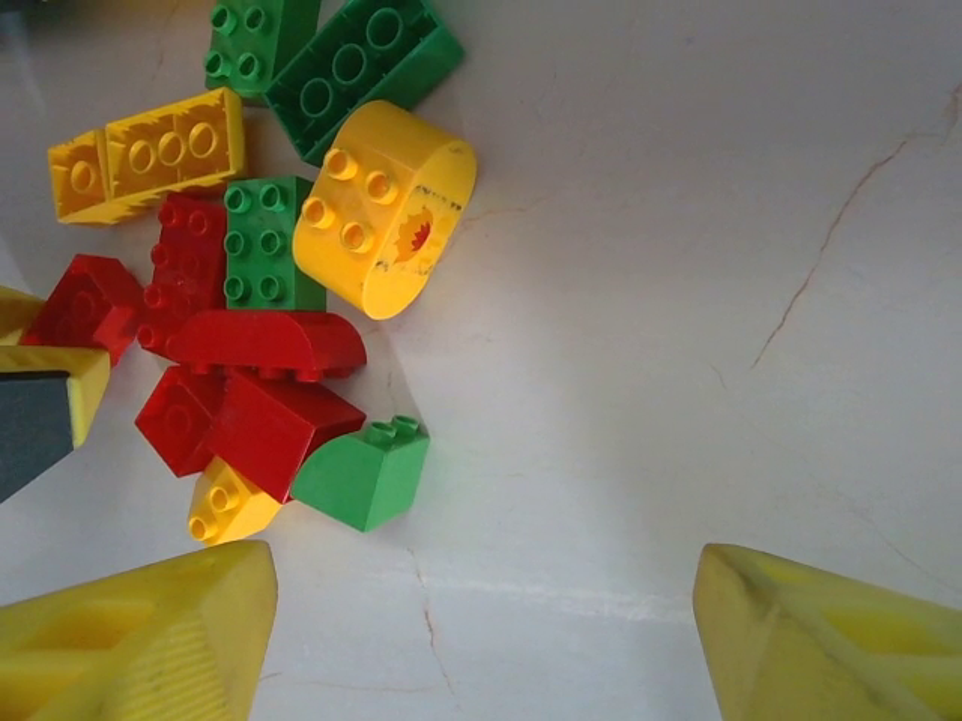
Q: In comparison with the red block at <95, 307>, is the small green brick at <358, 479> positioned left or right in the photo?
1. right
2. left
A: 1.
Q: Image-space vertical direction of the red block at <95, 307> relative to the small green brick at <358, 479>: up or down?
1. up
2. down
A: 1.
